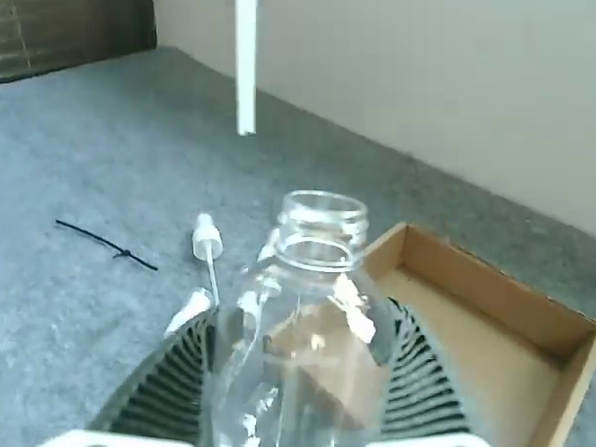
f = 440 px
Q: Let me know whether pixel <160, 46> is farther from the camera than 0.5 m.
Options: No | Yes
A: Yes
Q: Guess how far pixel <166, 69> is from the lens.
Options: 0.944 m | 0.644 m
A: 0.644 m
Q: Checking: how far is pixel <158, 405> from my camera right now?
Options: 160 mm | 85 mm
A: 85 mm
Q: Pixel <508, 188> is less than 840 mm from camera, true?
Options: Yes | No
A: Yes
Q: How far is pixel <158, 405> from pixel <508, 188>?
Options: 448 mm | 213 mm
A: 448 mm
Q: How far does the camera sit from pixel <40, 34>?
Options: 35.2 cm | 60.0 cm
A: 60.0 cm
